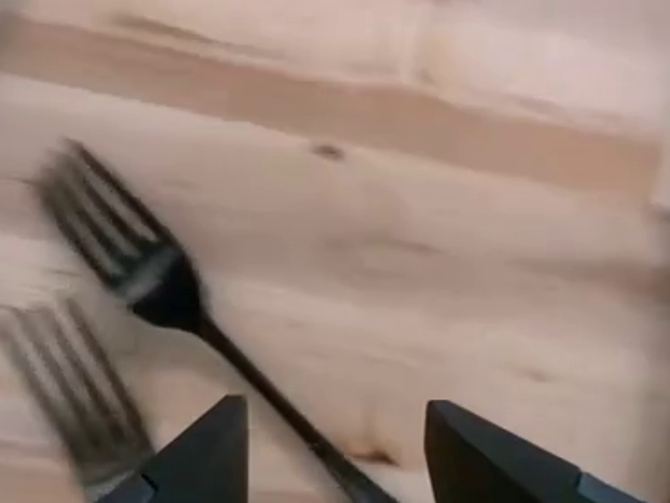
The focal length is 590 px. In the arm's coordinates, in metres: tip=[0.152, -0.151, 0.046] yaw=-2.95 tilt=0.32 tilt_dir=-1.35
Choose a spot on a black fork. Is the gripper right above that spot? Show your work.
Black fork: at (169, 294)
Spot straight below the gripper: (336, 376)
Error right in the picture ≈ -0.047 m
Error up in the picture ≈ 0.023 m
Picture right, in the arm's axes = (cos(yaw), sin(yaw)) = (cos(-2.95), sin(-2.95)) = (-0.982, -0.190)
Picture up, in the arm's axes = (-sin(yaw), cos(yaw)) = (0.190, -0.982)
Move = error right * picture right + error up * picture up = -0.047 * (-0.982, -0.190) + 0.023 * (0.190, -0.982) = (0.051, -0.014) m
New position = tip + move = (0.152, -0.151) + (0.051, -0.014) = (0.203, -0.165) m
Length of the move = sqrt(0.051^2 + (-0.014)^2) = 0.053 m
Lined up (within 0.02 m)? 0.053 >= 0.02, so no
